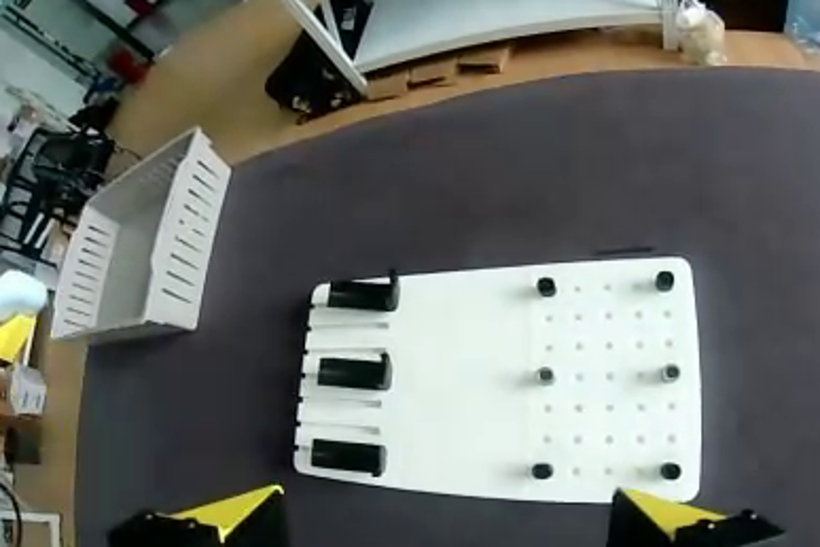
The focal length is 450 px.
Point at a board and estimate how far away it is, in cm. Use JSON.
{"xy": [604, 378], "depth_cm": 27.5}
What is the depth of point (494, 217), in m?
0.338
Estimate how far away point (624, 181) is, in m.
0.309
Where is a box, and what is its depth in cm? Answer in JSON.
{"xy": [159, 240], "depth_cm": 37.6}
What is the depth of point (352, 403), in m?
0.332
